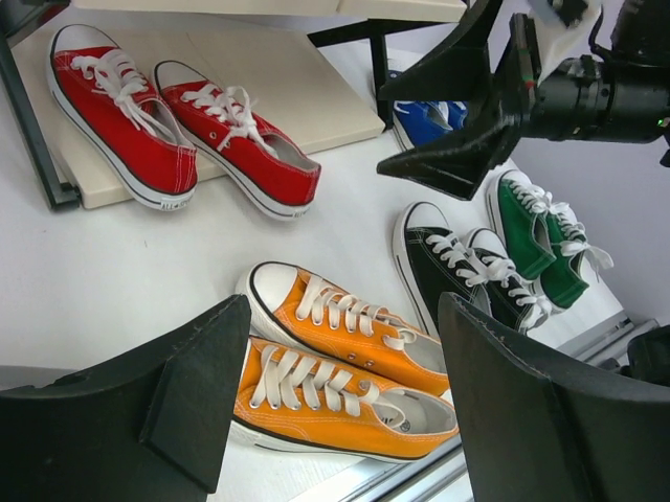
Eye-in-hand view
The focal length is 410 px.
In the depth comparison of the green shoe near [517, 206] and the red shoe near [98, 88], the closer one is the red shoe.
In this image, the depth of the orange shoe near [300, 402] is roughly 34.0 cm.
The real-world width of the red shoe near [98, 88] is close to 8.0 cm.
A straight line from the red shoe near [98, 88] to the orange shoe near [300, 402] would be 36.2 cm long.
